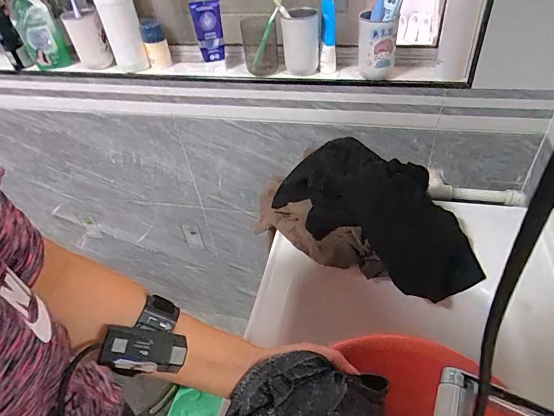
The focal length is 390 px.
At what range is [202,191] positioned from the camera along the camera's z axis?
1.126m

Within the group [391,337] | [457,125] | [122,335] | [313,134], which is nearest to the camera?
[122,335]

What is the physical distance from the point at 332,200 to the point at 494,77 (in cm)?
71.7

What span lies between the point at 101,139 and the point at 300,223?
695 mm

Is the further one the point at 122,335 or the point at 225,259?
the point at 225,259

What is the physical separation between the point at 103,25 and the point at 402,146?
0.735 metres

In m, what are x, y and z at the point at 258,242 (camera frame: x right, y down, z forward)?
(-0.054, 0.109, 1.226)

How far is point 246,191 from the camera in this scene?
1.072 metres

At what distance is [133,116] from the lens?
1008 mm

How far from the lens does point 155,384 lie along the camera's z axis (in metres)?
1.272

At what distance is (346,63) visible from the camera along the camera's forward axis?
92.3 cm

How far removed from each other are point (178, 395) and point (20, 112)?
36.61 inches

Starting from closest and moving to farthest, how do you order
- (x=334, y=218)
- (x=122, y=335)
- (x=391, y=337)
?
(x=122, y=335), (x=391, y=337), (x=334, y=218)

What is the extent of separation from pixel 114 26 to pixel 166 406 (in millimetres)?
1125

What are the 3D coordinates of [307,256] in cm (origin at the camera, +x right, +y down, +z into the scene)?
(5.6, 8.5, 68.7)

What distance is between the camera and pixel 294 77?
0.868m

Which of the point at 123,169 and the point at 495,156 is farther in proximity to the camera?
the point at 123,169

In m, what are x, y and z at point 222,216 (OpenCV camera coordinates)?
(-0.162, 0.025, 1.186)

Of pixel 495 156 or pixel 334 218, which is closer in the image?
pixel 334 218

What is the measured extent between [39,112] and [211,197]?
50.6 cm

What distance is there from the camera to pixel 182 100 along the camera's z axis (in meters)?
0.941

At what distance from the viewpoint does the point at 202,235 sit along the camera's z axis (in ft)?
4.175

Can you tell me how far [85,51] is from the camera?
37.35 inches
